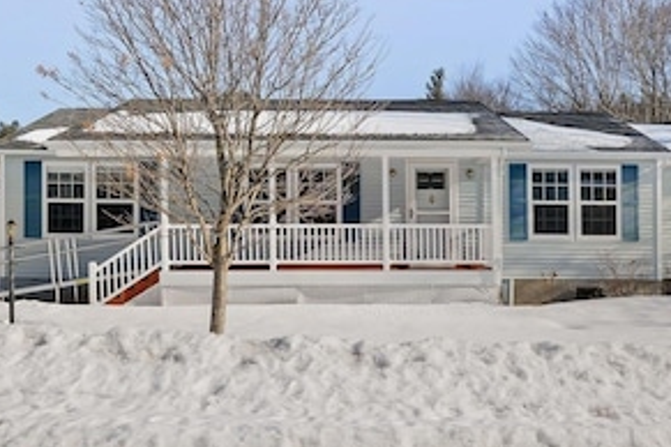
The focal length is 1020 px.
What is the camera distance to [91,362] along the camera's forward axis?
355 inches

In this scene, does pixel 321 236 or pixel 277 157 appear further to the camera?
pixel 321 236

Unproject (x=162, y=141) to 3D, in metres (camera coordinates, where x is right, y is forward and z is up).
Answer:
(-1.93, 11.34, 0.91)

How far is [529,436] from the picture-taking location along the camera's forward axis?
7510 mm

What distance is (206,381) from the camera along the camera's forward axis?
8692 mm

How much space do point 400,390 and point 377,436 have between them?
1.11 m

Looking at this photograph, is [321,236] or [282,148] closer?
[282,148]

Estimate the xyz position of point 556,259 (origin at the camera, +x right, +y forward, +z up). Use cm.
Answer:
(418, 1963, -66)

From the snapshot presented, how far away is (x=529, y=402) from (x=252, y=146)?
4322 millimetres

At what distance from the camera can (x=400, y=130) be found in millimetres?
18581

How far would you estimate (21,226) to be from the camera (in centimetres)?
1873

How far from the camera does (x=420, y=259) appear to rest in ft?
58.1

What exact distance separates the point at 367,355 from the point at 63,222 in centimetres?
1138

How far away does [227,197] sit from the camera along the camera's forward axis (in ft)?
36.0

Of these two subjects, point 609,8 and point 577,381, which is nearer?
point 577,381

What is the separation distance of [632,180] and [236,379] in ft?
42.6

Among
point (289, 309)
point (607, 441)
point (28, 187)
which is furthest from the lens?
point (28, 187)

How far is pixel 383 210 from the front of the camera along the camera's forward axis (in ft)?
56.8

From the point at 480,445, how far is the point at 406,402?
1071 mm

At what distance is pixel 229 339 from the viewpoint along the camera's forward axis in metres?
9.22

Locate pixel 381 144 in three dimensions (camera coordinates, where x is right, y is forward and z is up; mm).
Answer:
(780, 17388, 1359)

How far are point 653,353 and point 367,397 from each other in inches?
99.6

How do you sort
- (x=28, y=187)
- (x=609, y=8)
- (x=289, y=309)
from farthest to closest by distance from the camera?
(x=609, y=8) > (x=28, y=187) > (x=289, y=309)
